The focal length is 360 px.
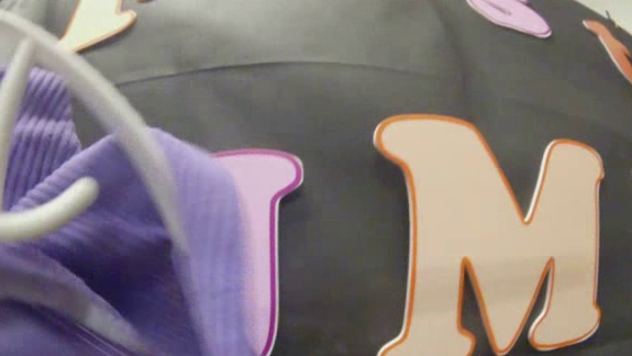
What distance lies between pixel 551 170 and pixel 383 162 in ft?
0.714

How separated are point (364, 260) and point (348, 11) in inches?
15.38

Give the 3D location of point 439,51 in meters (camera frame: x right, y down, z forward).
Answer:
(0.166, -0.205, 0.430)

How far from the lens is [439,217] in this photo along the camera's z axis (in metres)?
0.324

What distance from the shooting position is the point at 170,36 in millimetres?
426

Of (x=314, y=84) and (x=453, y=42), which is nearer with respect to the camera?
(x=314, y=84)

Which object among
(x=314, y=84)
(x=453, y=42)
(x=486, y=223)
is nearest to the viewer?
(x=486, y=223)

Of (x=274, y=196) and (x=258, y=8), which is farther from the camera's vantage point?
(x=258, y=8)

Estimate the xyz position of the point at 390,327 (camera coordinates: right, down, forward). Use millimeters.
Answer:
(76, 157, 301)

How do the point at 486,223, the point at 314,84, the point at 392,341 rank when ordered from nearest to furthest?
the point at 392,341
the point at 486,223
the point at 314,84

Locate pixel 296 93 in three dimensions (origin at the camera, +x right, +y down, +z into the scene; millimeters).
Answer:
(-19, -107, 382)

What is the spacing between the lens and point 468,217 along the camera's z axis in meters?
0.327

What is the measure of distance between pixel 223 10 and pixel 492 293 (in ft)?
1.735

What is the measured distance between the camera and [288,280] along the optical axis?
12.36 inches

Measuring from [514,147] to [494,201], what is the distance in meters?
0.095

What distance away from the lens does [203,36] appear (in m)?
0.424

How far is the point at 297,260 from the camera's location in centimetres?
32.0

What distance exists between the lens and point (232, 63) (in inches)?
15.81

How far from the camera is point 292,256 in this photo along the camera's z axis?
0.321 meters

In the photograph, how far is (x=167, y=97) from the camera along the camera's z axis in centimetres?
38.7

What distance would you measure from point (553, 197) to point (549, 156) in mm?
59

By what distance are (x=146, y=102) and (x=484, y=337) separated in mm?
483

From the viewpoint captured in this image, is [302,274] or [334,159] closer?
[302,274]
